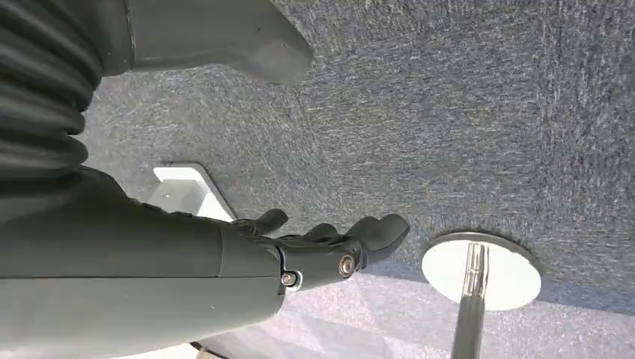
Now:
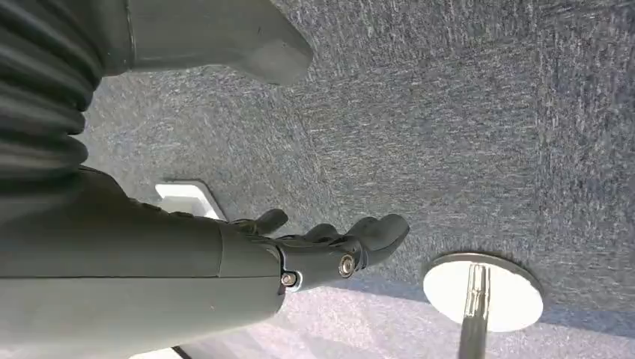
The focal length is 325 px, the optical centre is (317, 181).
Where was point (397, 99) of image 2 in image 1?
[395, 74]
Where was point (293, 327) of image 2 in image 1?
[293, 309]
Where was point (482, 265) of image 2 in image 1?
[481, 244]
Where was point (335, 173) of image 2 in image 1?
[333, 153]
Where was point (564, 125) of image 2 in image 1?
[566, 98]
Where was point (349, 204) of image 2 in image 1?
[347, 184]
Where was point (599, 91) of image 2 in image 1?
[603, 62]
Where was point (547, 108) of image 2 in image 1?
[548, 81]
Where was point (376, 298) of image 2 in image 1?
[375, 279]
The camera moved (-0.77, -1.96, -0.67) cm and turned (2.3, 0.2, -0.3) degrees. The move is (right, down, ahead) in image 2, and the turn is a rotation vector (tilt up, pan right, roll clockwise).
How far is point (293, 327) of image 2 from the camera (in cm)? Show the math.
Match in image 1: (293, 309)
Lens distortion: small
With the camera's turn undone = (293, 309) rotated by (-2.3, -0.2, 0.3) degrees = (291, 324)
Shift in y = 324 - 327 = -3 px, too small to triangulate
Depth ~ 166.6 cm
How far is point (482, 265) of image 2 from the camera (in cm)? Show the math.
Match in image 1: (481, 244)
Lens distortion: small
With the camera's turn undone = (481, 244) rotated by (-2.3, -0.2, 0.3) degrees = (481, 258)
Shift in y = 258 - 265 = -7 px, too small to triangulate
Depth ~ 84.2 cm
